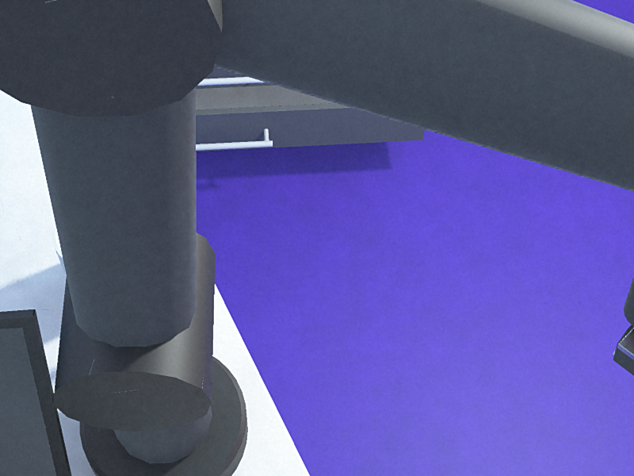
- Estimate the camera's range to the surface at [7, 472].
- 81.2 centimetres.
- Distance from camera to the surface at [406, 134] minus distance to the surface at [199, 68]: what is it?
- 158.7 centimetres.
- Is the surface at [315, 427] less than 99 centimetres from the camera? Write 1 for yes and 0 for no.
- 0
